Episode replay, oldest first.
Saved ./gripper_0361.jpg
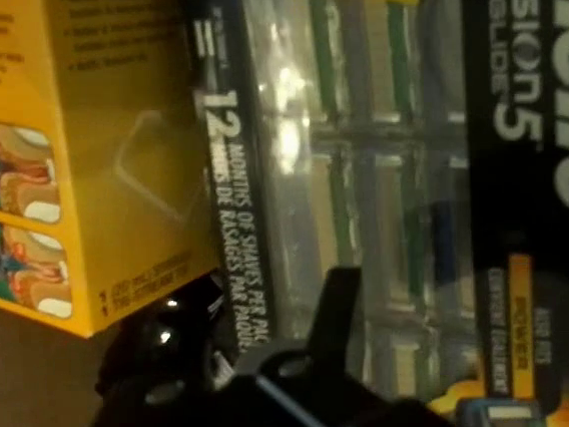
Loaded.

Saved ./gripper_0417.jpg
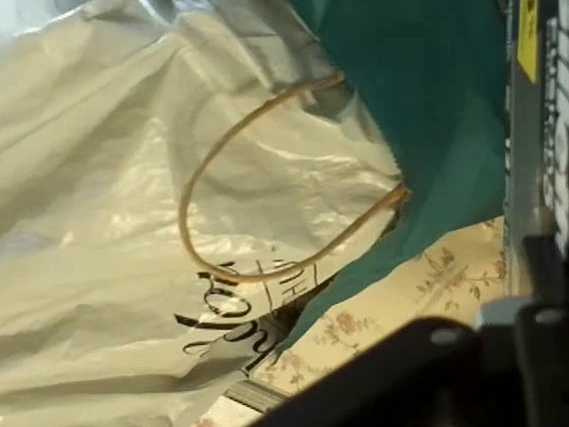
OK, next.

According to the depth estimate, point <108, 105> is thirty-six centimetres from the camera.
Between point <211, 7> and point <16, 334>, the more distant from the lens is point <16, 334>.
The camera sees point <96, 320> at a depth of forty centimetres.
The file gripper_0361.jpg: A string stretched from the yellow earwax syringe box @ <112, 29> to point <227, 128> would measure three centimetres.
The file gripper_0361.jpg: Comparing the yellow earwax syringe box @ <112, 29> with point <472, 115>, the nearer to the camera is point <472, 115>.
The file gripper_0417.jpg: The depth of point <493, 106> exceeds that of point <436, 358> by twenty-nine centimetres.
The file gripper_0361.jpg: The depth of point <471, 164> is fifteen centimetres.
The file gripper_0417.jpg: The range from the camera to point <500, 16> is forty-seven centimetres.
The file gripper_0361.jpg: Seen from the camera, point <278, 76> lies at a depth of seventeen centimetres.
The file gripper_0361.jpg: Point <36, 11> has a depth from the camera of seventeen centimetres.
